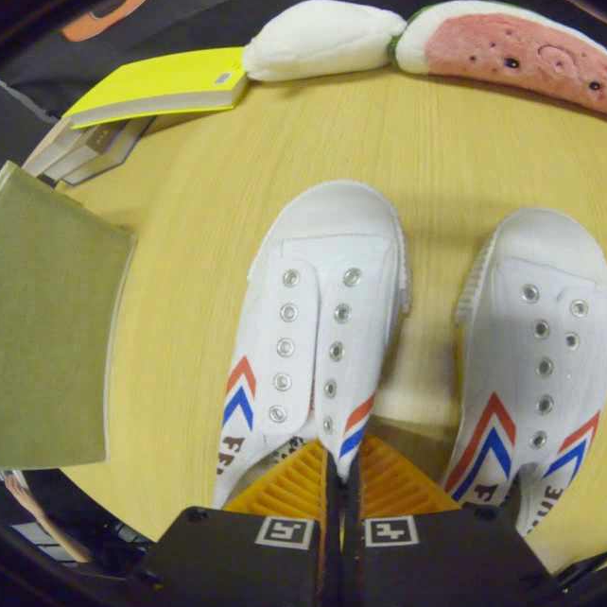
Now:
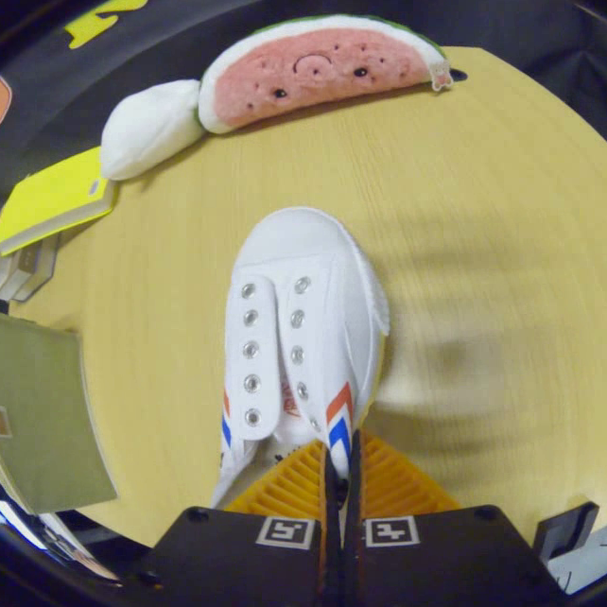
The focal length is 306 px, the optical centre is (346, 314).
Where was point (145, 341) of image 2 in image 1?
[239, 275]
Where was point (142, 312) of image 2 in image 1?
[247, 234]
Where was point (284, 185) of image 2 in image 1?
[494, 154]
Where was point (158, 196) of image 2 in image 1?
[308, 107]
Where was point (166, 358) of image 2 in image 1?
hidden
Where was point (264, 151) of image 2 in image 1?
[466, 110]
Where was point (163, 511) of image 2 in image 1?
[166, 492]
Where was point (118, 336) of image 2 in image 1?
[194, 255]
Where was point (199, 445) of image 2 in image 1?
hidden
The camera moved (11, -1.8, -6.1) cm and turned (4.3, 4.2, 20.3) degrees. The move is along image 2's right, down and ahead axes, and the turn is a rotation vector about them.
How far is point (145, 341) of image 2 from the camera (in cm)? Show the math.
Same point in image 1: (239, 275)
Lens distortion: too large to triangulate
Depth ≈ 25.8 cm
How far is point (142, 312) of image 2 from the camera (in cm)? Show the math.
Same point in image 1: (247, 234)
Lens distortion: too large to triangulate
Depth ≈ 26.9 cm
